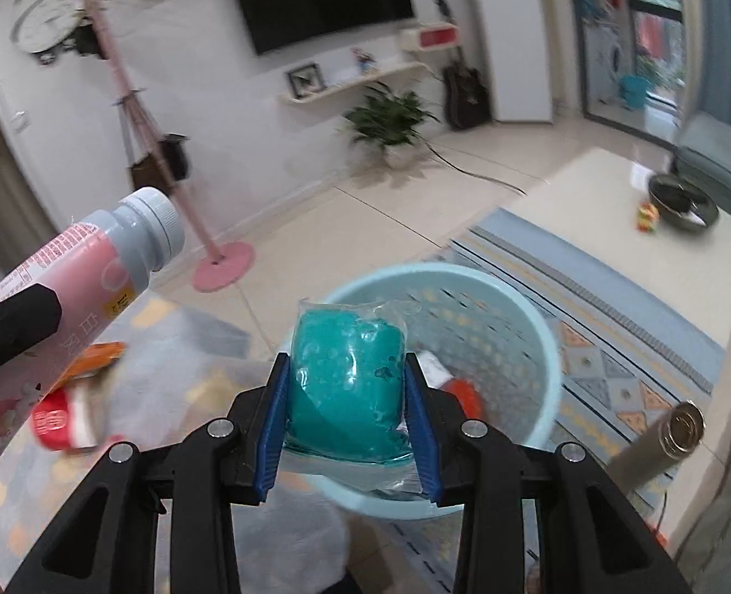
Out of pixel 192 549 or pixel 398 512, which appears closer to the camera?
pixel 192 549

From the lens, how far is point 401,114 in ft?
5.424

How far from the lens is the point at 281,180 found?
1.799 m

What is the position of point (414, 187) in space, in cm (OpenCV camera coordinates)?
(26.9, -58.4, 175.1)

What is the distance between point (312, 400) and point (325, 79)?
1949mm

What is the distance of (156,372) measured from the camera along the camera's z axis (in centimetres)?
23.9

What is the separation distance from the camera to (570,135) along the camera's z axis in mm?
1892

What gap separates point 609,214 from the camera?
0.718 m

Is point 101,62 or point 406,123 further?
point 406,123

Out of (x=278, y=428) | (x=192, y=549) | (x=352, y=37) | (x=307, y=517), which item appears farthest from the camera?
(x=352, y=37)

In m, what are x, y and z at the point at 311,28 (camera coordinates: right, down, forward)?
(-0.263, -1.379, 1.335)

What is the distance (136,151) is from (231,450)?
1.633 m

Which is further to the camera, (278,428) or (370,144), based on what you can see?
(370,144)

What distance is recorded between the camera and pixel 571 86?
1.908 metres

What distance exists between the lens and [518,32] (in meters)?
1.578

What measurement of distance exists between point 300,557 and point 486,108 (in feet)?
8.819

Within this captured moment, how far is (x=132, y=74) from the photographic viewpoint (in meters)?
1.044

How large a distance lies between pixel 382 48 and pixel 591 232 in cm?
170.8

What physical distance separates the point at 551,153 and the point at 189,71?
2097 millimetres

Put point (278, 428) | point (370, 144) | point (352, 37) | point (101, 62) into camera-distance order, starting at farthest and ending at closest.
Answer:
1. point (370, 144)
2. point (352, 37)
3. point (101, 62)
4. point (278, 428)

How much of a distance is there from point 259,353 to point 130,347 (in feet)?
3.170

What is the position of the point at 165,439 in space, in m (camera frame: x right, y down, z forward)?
(-0.142, 0.104, 0.197)

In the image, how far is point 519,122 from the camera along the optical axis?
209.8 centimetres
